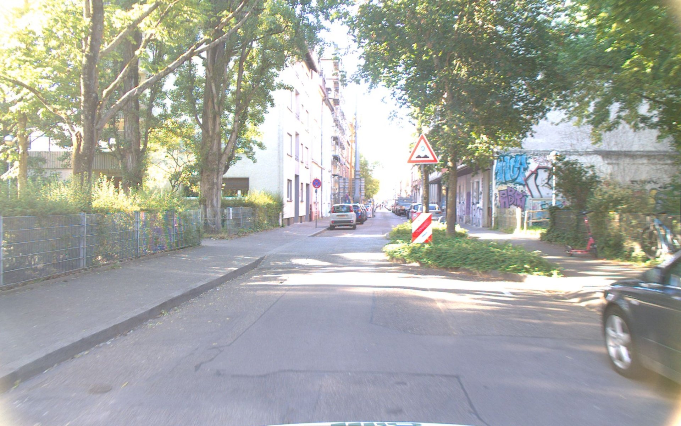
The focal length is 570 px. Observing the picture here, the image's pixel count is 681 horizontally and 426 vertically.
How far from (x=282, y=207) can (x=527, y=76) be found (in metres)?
19.9

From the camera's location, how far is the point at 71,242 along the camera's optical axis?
10.9m

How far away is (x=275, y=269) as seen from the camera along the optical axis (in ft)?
48.5

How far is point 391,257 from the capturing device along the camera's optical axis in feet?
50.1

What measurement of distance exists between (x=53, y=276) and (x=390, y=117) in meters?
11.7

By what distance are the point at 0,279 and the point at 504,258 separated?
31.7 feet

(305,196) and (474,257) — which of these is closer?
(474,257)

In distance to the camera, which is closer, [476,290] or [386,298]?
[386,298]

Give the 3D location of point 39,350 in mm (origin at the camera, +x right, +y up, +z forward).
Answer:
(-3154, -1383, 5899)

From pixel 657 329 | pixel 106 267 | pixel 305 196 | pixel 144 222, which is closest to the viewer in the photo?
pixel 657 329

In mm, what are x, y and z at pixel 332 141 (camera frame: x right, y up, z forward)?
(-1551, 7534, 66990)

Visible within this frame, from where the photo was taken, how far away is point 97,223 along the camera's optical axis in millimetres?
11649

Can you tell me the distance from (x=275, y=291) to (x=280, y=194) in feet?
77.8

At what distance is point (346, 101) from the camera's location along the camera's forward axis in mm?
76276

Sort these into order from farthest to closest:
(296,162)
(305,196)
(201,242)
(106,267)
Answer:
(305,196)
(296,162)
(201,242)
(106,267)

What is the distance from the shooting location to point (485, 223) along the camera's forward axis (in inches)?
1363

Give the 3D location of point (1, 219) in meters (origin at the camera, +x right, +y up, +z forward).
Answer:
(-5.22, -0.15, 8.69)

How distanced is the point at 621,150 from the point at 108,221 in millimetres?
27540

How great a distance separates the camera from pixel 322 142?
55.6 meters

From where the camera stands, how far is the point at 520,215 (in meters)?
26.4

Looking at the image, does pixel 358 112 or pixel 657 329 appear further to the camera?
pixel 358 112

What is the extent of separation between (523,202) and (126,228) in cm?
2338

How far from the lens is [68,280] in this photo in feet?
34.1
